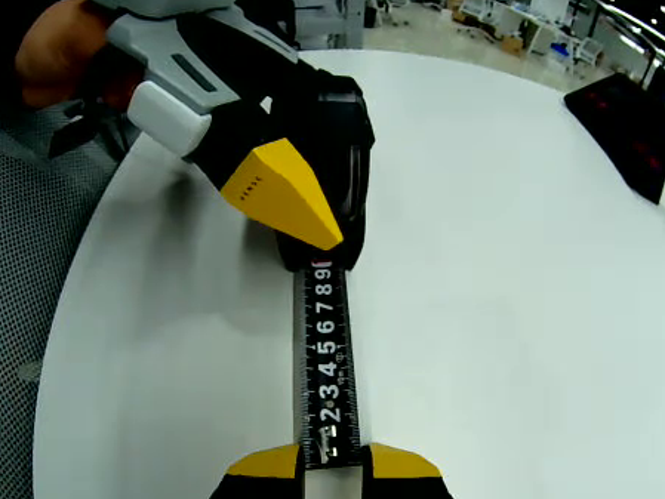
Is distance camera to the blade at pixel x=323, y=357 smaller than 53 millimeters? nope
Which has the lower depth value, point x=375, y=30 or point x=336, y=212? Closer: point x=336, y=212
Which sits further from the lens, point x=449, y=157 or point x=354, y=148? It would be point x=449, y=157.
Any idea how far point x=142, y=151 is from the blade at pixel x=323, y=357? About 273 millimeters, straight-line.
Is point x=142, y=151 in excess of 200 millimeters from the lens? yep
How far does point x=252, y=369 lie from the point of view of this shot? Estimated at 136 millimeters.
